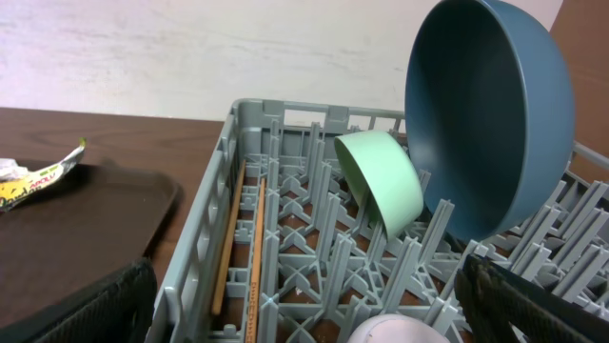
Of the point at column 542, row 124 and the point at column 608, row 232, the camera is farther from the point at column 608, row 232.
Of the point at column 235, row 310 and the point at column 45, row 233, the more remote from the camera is the point at column 45, row 233.
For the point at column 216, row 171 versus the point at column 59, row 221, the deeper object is the point at column 59, row 221.
